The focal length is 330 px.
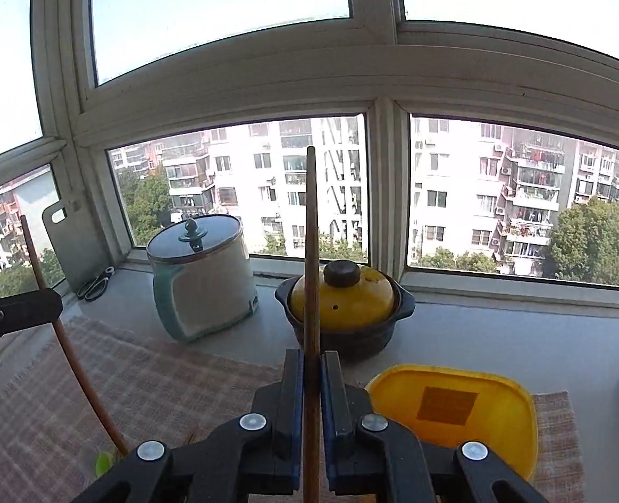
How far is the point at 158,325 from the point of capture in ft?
1.823

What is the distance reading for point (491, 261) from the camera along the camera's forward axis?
54.5 centimetres

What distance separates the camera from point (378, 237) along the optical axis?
0.551 m

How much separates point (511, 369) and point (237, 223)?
19.36 inches

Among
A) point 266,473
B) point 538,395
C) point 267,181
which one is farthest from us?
point 267,181

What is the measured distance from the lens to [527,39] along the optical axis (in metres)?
0.338

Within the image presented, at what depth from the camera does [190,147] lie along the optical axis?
623mm

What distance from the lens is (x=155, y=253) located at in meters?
0.473

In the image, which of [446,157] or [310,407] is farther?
[446,157]

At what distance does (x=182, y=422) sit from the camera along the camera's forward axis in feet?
1.192

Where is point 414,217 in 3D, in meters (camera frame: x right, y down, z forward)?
(0.185, -0.062, 0.556)

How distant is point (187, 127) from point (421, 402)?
589mm

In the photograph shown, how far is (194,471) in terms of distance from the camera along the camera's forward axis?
0.059m

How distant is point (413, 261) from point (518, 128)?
312mm

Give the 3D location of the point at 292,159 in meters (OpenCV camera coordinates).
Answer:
(-0.031, -0.166, 0.575)

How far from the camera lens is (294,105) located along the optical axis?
1.587ft

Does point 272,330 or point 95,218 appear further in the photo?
point 95,218

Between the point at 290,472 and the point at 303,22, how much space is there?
0.528 m

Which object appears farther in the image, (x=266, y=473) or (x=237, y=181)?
(x=237, y=181)

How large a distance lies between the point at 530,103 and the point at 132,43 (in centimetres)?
72.2

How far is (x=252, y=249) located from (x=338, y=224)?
0.203 m

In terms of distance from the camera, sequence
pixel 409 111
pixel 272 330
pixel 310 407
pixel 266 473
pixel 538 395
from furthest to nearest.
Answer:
1. pixel 272 330
2. pixel 409 111
3. pixel 538 395
4. pixel 310 407
5. pixel 266 473

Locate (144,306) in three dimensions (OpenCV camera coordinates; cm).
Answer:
(-34.3, 10.9, 61.3)
